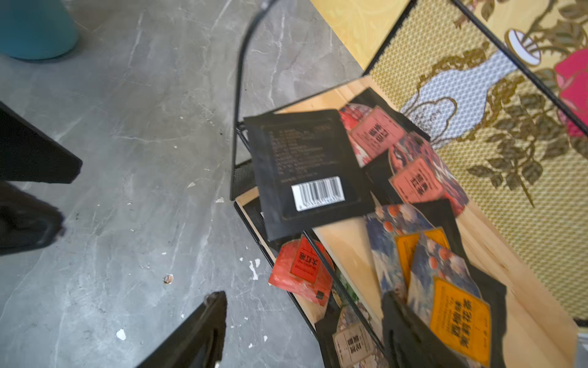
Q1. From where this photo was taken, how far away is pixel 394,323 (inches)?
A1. Looks like 3.1in.

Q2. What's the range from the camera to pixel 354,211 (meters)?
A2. Around 0.146m.

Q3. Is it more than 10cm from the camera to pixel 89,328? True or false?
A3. true

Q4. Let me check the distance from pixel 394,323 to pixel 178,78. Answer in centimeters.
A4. I'd say 41.8cm.

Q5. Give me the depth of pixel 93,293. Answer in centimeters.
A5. It's about 21.8cm away.

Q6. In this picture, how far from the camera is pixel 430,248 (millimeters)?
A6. Somewhere near 151mm.

